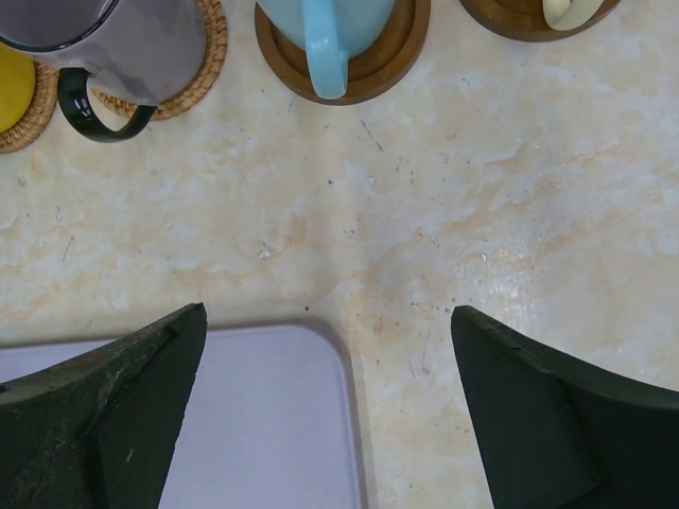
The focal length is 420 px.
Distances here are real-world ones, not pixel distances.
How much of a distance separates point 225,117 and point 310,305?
0.448ft

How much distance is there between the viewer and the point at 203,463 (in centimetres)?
27.7

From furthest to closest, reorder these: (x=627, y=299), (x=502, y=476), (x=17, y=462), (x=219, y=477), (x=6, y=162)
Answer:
(x=6, y=162) → (x=219, y=477) → (x=627, y=299) → (x=502, y=476) → (x=17, y=462)

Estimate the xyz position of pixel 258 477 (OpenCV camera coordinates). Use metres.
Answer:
(-0.053, 0.144, 0.271)

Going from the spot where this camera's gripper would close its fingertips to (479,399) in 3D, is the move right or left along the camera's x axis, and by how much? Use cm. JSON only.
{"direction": "right", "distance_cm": 4.5}

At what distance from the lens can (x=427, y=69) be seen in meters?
0.256

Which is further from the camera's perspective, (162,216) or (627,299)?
(162,216)

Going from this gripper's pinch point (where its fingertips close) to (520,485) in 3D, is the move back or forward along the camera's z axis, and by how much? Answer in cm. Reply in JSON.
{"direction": "back", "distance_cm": 5.1}

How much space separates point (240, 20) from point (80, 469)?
0.910 ft

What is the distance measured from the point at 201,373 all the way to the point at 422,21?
262 millimetres

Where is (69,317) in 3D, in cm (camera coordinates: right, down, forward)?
(-19.1, 4.2, 29.2)

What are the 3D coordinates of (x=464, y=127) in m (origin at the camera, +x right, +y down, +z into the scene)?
(0.076, -0.080, 0.253)

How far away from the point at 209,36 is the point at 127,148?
0.094 metres

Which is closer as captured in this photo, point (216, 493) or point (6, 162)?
point (216, 493)

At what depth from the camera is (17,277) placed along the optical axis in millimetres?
297

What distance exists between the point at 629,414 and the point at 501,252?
0.651ft

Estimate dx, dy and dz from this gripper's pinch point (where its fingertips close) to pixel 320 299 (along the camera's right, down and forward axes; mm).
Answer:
(-8, 6, 118)

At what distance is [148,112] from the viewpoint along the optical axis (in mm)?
251

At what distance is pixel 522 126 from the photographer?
0.249 m

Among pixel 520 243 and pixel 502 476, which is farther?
pixel 520 243

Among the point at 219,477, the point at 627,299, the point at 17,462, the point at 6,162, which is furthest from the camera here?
the point at 6,162

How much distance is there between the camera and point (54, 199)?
29.2 cm

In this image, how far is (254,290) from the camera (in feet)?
0.896

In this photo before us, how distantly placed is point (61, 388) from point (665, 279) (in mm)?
291

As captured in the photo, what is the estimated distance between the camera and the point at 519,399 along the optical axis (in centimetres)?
9.8

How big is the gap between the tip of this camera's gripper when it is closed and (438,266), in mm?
126

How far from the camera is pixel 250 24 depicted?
27.1 cm
